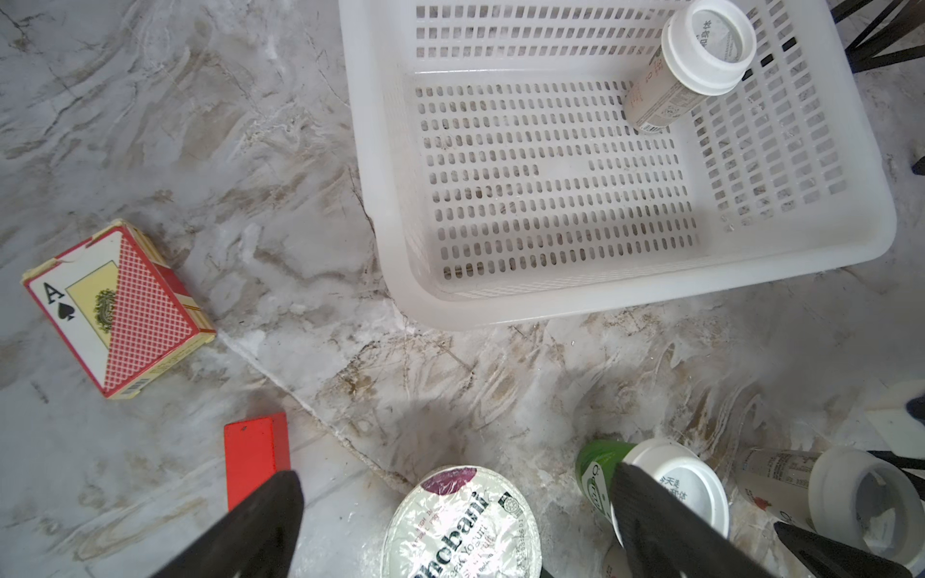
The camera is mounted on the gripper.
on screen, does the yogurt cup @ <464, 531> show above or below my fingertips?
The yogurt cup @ <464, 531> appears below the fingertips in the shot.
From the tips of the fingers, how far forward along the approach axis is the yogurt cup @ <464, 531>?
Around 0.049 meters to go.
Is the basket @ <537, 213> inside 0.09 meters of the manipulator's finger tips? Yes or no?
No.
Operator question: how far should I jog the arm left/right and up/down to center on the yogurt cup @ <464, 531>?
Roughly 0.003 meters right and 0.110 meters down.
